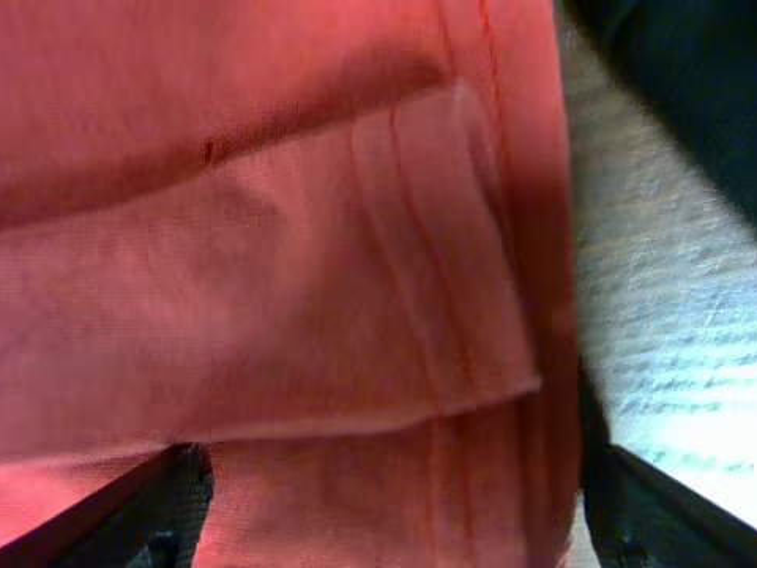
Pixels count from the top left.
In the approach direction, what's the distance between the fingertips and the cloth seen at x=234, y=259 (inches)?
0.5 in or so.

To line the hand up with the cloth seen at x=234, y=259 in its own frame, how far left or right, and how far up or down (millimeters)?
Go 29 mm to the left and 36 mm up.

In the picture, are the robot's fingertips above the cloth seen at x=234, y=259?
No.

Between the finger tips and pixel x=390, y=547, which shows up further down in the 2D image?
Pixel x=390, y=547 is further down in the 2D image.

